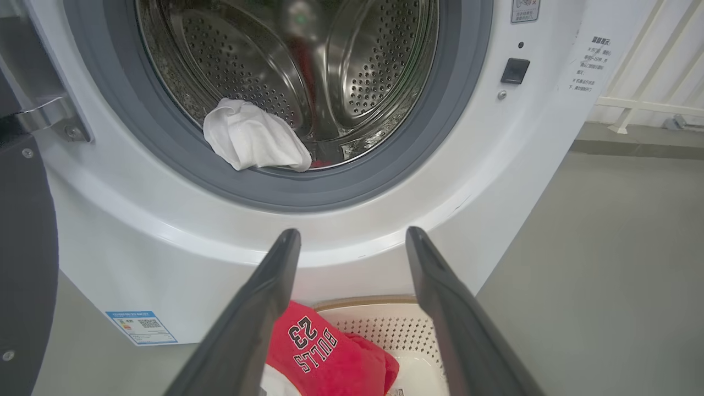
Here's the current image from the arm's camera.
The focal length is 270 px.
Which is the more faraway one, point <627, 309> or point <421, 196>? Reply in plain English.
Of point <627, 309> and point <421, 196>, the camera is farther from point <627, 309>.
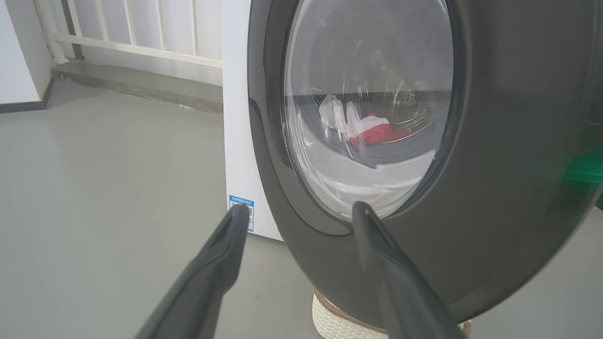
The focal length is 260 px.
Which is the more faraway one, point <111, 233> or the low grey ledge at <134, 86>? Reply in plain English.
Of point <111, 233> and the low grey ledge at <134, 86>, the camera is farther from the low grey ledge at <134, 86>.
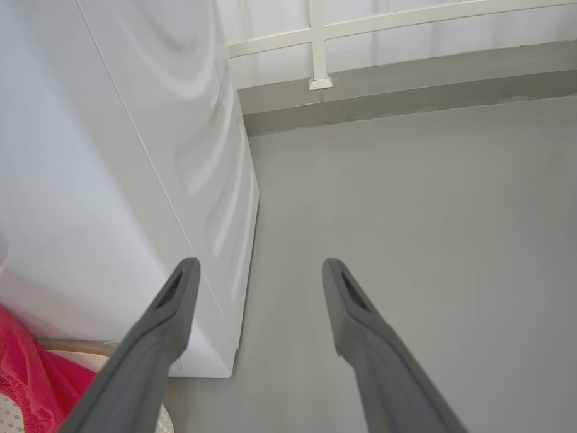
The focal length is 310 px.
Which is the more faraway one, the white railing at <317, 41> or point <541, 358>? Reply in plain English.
Of the white railing at <317, 41> and point <541, 358>, the camera is farther from the white railing at <317, 41>.
